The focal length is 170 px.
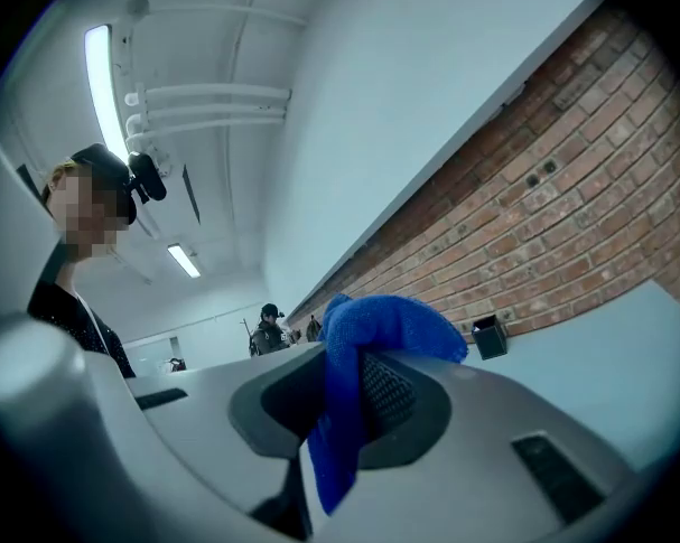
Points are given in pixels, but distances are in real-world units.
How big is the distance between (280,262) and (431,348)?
237.7cm

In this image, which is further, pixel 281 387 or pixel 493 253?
pixel 493 253

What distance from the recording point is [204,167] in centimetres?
159.4

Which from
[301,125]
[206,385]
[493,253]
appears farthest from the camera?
[301,125]

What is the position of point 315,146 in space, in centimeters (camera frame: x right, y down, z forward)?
(-15.8, -78.5, 89.8)

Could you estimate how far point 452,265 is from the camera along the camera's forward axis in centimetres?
60.3

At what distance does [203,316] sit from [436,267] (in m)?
4.55

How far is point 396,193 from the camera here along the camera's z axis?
1.897ft

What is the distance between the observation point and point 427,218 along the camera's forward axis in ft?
2.08

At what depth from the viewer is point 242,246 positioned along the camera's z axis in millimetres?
3353

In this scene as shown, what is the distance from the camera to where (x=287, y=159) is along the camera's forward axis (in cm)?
127.1

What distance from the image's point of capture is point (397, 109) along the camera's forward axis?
0.44 meters

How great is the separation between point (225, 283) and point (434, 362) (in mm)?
4728

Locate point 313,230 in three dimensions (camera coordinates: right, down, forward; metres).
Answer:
(-0.199, -0.306, 1.214)

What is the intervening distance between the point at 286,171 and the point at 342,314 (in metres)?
1.63

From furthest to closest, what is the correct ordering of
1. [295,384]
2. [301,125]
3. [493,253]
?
[301,125] > [493,253] > [295,384]

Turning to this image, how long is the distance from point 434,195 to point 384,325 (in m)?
0.68

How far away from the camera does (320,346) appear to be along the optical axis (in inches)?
3.80

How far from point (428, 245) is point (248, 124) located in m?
2.06

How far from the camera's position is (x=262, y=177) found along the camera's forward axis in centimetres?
203.2

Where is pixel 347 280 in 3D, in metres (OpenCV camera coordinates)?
(0.059, 0.068, 1.265)

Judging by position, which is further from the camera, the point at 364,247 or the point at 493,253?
the point at 364,247
